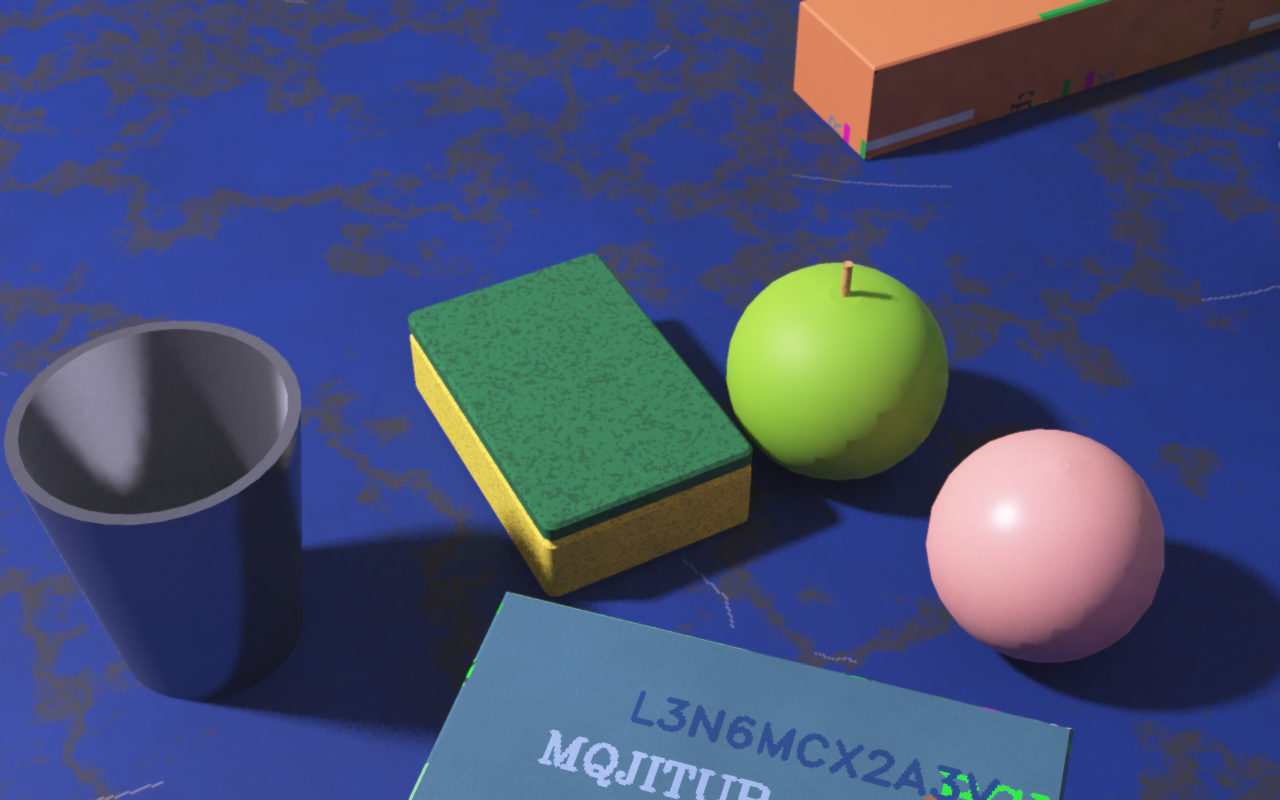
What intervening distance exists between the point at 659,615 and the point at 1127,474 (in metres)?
0.122

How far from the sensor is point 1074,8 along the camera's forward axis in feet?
1.919

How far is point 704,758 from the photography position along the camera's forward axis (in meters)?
0.316

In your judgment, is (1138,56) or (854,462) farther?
(1138,56)

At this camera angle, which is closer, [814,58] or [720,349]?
[720,349]

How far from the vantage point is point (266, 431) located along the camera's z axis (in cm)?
41.7

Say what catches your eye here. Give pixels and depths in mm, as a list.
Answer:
- cup (163, 449): 428 mm

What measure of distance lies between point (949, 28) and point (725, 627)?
0.793 ft

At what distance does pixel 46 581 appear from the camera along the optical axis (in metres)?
0.451

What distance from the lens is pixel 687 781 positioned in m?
0.312

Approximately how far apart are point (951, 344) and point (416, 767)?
0.688 feet

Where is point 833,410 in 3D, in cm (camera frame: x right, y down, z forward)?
(5.0, 0.3, 44.1)

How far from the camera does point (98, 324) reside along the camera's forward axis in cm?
52.4

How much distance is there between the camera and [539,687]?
1.075ft

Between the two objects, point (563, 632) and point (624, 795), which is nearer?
point (624, 795)

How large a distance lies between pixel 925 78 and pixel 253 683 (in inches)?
11.75

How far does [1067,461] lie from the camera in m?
0.403

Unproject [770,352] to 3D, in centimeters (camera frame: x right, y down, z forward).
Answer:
(3.4, -1.2, 44.7)
